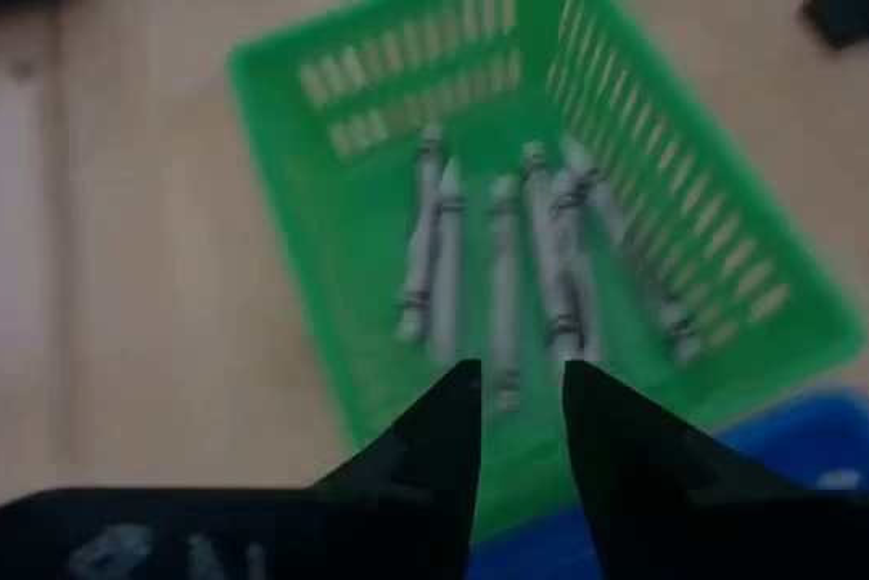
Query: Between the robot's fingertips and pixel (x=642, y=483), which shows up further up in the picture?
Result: the robot's fingertips
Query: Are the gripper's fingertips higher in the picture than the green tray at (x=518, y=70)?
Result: no
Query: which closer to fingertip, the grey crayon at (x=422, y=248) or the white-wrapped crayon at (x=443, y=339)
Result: the white-wrapped crayon
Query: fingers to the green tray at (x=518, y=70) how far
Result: 128mm
